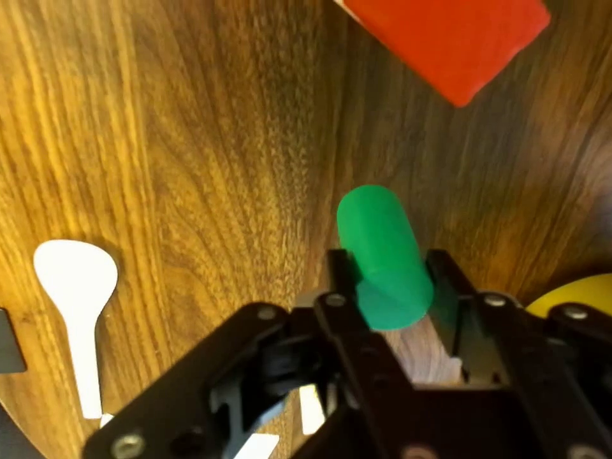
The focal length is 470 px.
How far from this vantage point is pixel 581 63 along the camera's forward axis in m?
0.213

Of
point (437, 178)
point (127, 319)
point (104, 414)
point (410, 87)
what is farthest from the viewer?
point (104, 414)

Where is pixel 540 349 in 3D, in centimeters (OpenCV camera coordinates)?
(4.9, 2.5, 9.8)

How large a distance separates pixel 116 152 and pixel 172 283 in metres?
0.078

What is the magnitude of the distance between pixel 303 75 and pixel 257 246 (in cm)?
9.1

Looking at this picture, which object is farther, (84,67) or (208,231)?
(208,231)

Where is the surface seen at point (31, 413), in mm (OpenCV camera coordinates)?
(-175, 117, 295)

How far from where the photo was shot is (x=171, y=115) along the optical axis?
7.99 inches

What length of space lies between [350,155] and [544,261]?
0.141m

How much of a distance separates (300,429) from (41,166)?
0.809 ft

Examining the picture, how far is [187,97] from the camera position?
200 millimetres

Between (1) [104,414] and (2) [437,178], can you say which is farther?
(1) [104,414]

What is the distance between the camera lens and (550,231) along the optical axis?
0.265m

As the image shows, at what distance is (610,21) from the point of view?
204mm

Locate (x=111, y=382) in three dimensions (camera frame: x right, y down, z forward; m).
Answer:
(-0.121, 0.095, 0.289)

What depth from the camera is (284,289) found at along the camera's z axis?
264 mm

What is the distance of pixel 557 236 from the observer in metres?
0.268

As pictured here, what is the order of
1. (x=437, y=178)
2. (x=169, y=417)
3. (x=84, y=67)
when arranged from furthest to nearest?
(x=437, y=178) > (x=84, y=67) > (x=169, y=417)

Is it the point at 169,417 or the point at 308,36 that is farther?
the point at 308,36

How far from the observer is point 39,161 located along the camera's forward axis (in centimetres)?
20.7

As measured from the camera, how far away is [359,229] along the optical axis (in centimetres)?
16.8

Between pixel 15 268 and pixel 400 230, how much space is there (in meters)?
0.194
